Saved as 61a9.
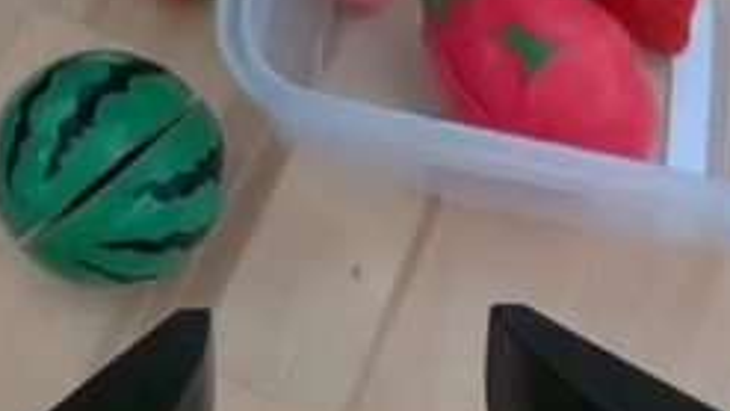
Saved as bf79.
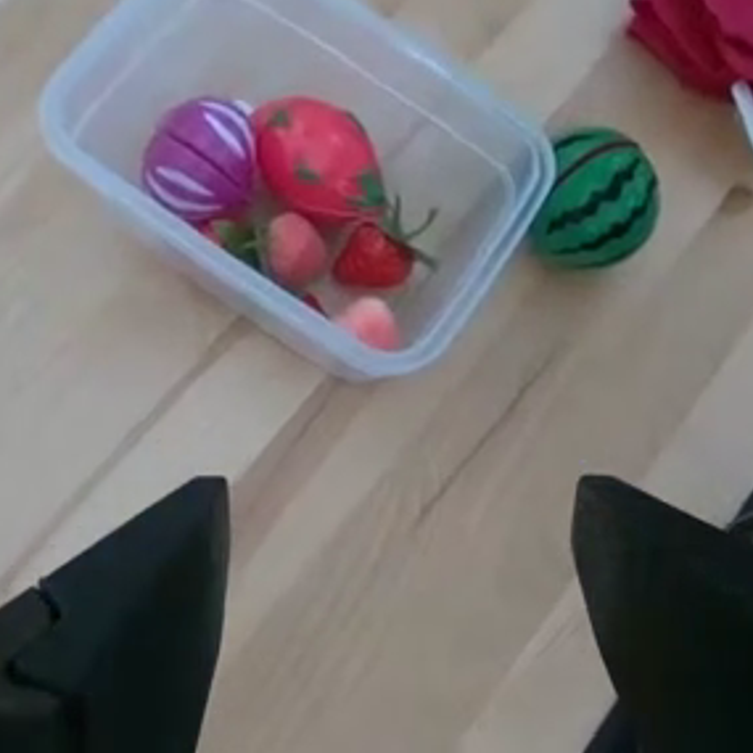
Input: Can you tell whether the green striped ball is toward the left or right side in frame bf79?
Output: right
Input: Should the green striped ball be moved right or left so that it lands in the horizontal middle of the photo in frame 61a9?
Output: right
